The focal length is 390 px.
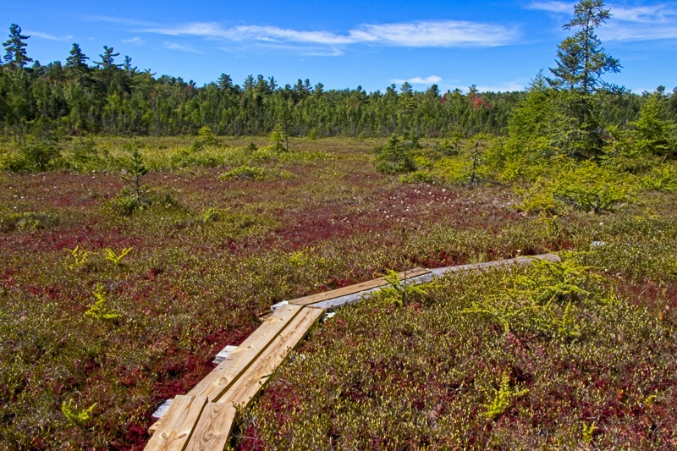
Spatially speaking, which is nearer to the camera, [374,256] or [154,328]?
[154,328]

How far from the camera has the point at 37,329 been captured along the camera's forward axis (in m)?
5.36

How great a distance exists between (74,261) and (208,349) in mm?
4954

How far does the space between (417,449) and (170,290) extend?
523 cm

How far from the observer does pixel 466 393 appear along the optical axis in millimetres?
4219

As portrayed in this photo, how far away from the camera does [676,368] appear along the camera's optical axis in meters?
4.38

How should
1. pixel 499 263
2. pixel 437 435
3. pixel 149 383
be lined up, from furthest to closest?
pixel 499 263 > pixel 149 383 > pixel 437 435

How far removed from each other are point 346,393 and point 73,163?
84.1 ft

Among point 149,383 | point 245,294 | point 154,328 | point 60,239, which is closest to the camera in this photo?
point 149,383

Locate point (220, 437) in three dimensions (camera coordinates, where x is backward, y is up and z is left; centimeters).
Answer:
(-365, -197, 109)

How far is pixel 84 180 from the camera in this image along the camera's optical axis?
19.7 meters

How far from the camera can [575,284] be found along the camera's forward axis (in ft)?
20.7

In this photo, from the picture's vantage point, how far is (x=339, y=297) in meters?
6.89

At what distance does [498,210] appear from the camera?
1380 cm

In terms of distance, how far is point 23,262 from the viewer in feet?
27.2

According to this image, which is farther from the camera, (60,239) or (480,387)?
(60,239)

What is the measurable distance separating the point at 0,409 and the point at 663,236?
12.7m

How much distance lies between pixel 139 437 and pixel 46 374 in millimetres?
1529

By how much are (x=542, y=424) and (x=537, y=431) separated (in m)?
0.18

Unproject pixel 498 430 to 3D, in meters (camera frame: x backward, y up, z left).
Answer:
(-3.69, -1.92, -1.49)

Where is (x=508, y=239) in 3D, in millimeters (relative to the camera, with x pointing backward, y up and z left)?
(-9906, -362, -4272)

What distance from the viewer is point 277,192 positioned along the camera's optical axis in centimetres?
1828

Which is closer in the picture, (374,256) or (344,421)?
(344,421)
